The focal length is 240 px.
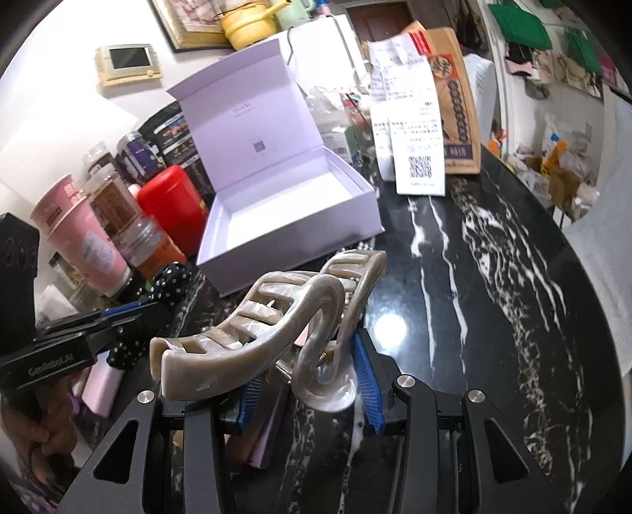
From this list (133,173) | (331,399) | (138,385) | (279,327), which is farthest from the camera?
(133,173)

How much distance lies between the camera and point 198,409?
0.061 m

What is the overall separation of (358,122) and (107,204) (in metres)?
0.486

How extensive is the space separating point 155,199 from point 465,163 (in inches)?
19.45

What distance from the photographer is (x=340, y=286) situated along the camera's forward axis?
9.8 cm

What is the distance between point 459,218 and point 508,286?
115 millimetres

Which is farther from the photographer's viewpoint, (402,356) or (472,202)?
(472,202)

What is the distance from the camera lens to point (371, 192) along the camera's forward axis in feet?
0.822

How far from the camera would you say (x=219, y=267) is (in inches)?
10.77

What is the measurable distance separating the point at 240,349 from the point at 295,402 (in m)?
0.139

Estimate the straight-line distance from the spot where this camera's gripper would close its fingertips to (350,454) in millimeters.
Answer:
101

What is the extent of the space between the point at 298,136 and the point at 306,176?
0.265ft

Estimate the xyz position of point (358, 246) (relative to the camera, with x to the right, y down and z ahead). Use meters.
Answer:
(0.056, -0.028, 0.284)

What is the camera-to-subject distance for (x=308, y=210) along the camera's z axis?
0.369m

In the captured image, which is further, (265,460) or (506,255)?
(506,255)

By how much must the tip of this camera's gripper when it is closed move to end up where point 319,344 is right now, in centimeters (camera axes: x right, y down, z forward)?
(0.3, -0.5, -2.9)

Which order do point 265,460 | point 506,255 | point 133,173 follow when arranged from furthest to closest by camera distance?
1. point 133,173
2. point 506,255
3. point 265,460

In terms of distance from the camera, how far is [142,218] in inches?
12.52

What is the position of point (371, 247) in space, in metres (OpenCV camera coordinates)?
(0.070, -0.026, 0.276)

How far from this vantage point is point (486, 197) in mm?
264

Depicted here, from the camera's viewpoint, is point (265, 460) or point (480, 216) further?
point (480, 216)

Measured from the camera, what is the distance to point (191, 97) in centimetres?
35.0

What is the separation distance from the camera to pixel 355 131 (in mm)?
438

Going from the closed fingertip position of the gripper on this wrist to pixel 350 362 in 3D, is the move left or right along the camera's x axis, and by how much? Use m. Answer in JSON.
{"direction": "right", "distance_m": 0.018}

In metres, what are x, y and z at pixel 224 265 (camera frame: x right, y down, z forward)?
(-0.101, -0.006, 0.273)

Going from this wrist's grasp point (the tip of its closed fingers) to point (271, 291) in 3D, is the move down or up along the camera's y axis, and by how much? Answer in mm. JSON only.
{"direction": "up", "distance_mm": 28}

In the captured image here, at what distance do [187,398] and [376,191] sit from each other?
363 mm
